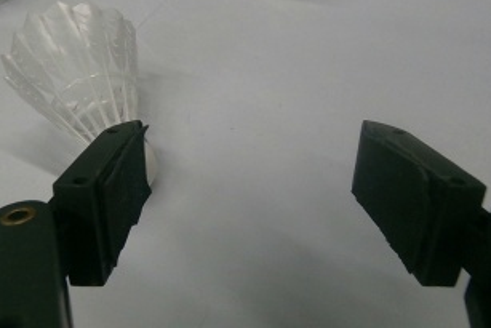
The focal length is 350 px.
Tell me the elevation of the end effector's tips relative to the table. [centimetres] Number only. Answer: 3.2
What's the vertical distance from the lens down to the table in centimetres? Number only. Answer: 12.3
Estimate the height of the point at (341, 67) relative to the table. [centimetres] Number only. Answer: 0.0
